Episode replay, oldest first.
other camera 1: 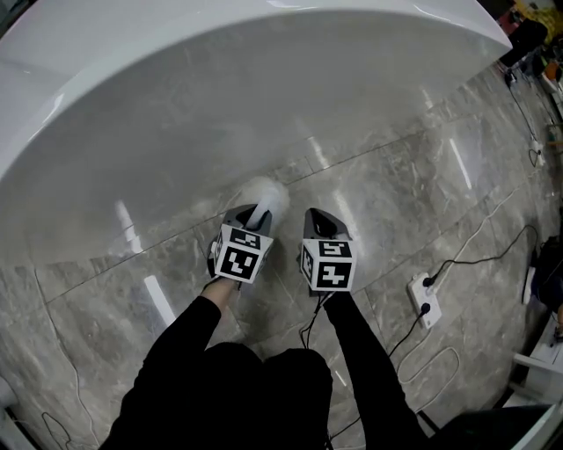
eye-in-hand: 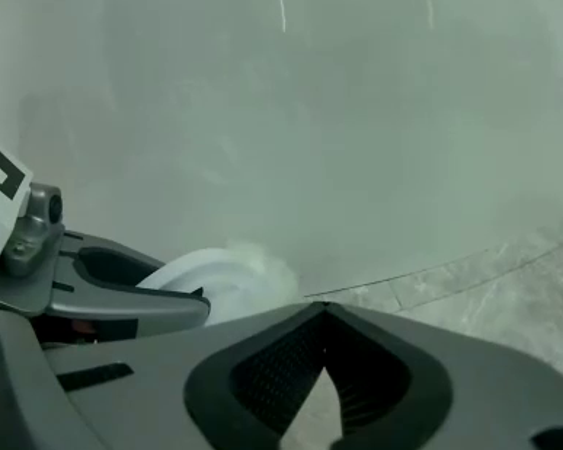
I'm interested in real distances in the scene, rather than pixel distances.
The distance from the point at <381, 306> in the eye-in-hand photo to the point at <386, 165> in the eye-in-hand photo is 206mm.
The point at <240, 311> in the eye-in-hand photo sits 168mm from the camera.
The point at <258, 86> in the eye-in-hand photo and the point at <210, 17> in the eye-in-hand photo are 79mm apart.
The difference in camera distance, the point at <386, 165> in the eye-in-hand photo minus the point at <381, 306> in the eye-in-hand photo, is -71mm.
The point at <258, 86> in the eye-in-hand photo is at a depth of 183mm.
